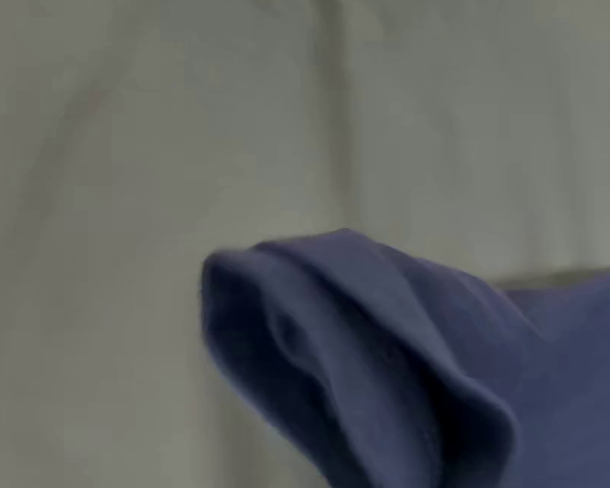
So how far away from us is the point at 570,476 in this picture? (Unit: centimetres)
Answer:
About 11.8 cm from the camera.
So how far away from us is the point at 480,190 in this picture? (Unit: centimetres)
Answer:
About 18.3 cm from the camera.
So how far away from us is the point at 529,87 in this picture? (Unit: centimetres)
Answer:
About 23.8 cm from the camera.
